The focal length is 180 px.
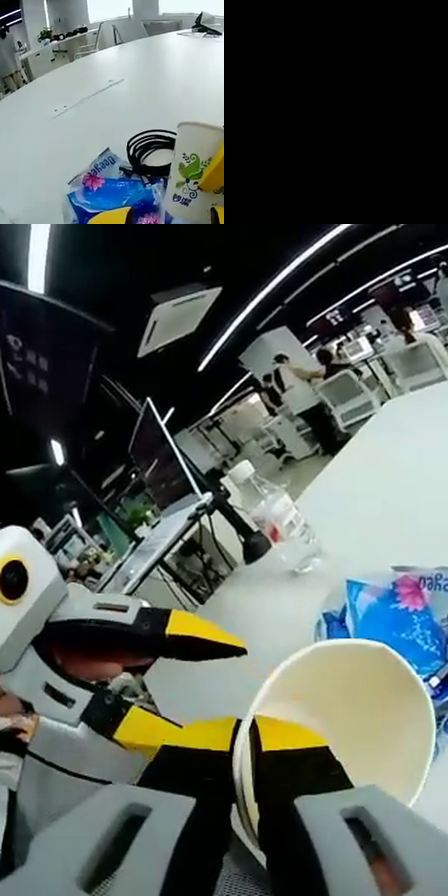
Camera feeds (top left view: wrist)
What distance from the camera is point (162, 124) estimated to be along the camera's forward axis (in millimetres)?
382

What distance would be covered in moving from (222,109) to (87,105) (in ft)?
1.267

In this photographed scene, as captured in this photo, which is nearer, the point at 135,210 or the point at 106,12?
the point at 135,210

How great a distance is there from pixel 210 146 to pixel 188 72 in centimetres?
56.3

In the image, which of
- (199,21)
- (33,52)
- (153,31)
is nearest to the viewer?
(199,21)

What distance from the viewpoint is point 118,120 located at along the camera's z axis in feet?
1.442

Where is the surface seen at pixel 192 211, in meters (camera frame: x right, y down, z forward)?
(0.058, 0.077, 0.112)

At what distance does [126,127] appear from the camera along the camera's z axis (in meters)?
0.406

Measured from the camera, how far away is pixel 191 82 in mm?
529

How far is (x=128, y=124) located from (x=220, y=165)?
31.8cm

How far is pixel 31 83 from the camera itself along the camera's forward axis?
96.4cm

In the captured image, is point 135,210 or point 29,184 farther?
point 29,184

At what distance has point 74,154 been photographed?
373 mm

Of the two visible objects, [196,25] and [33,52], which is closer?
[196,25]

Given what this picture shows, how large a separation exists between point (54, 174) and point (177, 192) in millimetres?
282

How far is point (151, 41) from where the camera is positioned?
4.022ft

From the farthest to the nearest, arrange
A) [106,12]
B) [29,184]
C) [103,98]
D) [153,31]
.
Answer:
[106,12] → [153,31] → [103,98] → [29,184]

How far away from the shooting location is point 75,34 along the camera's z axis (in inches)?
138.89

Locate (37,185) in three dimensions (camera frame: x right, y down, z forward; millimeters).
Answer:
(-164, 139, 323)

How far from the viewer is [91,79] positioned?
740mm

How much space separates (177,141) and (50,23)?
7649 mm

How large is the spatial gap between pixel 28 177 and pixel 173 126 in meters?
0.347

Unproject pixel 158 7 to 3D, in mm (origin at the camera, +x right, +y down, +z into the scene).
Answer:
(637, -1847, 2659)
